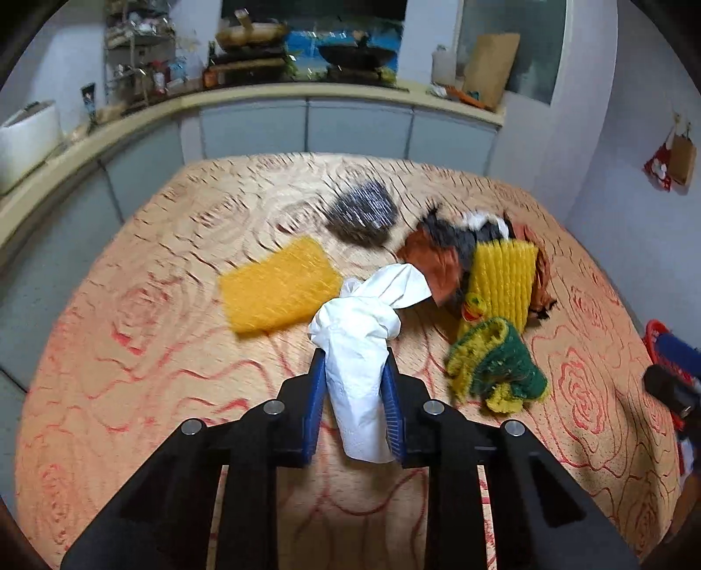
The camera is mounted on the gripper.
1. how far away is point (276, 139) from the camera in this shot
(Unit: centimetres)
I'd estimate 77.2 cm.
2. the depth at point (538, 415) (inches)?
Maybe 5.3 in.
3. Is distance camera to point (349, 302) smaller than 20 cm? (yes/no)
yes
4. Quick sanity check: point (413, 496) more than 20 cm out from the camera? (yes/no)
no
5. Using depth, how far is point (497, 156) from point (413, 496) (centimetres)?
They're about 115.0 cm apart.
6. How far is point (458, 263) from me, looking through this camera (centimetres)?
Its depth is about 13.6 cm.
